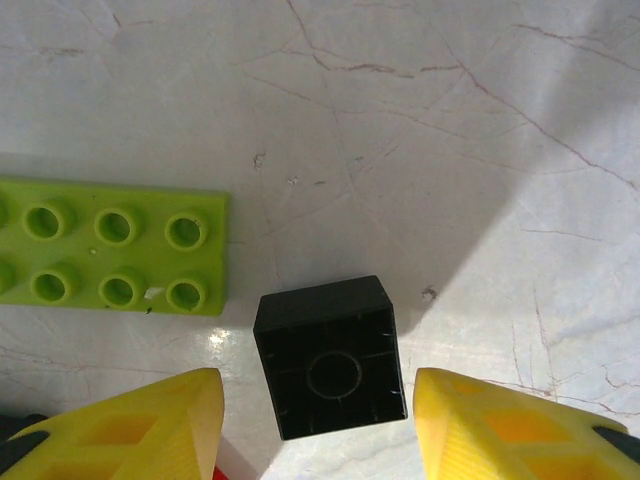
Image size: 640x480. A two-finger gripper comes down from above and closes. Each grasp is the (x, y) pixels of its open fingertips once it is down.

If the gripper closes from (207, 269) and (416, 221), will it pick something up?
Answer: No

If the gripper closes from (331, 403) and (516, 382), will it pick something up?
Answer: No

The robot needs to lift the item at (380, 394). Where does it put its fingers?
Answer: [[231, 356], [426, 321]]

